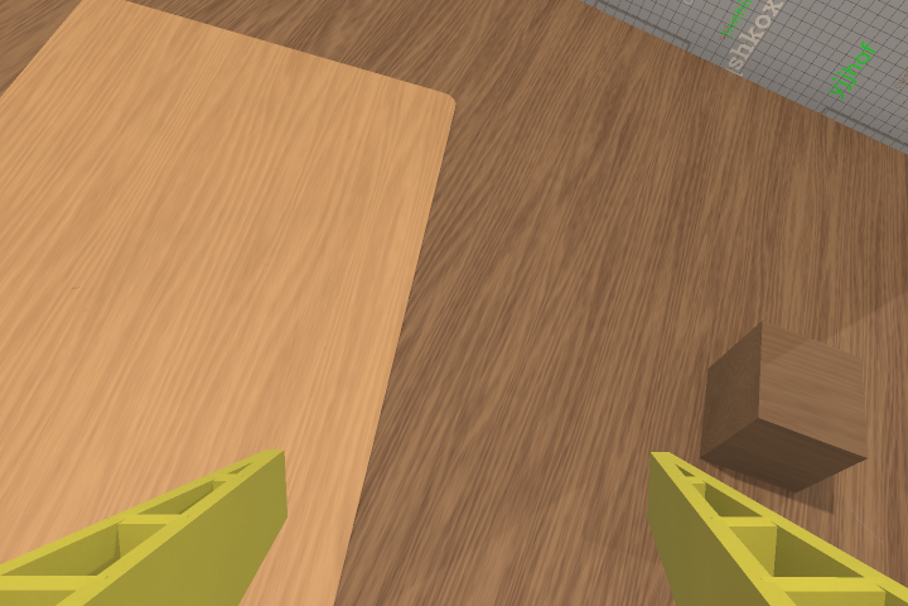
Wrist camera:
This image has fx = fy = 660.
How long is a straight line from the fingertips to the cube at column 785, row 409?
roughly 18.8 cm
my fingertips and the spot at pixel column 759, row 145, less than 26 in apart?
yes
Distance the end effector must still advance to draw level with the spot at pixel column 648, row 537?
roughly 13.1 cm
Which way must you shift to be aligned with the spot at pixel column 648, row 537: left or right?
right
